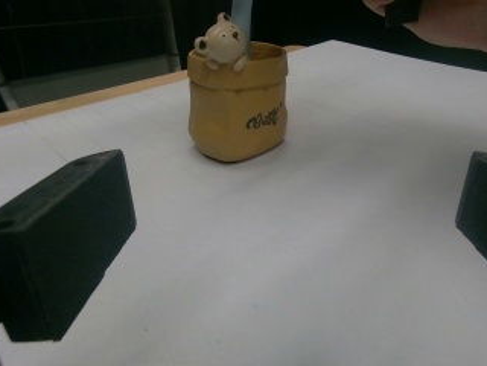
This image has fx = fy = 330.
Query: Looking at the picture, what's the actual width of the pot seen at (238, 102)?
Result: I'd estimate 7.4 centimeters.
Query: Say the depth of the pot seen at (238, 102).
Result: 24.0 centimeters.
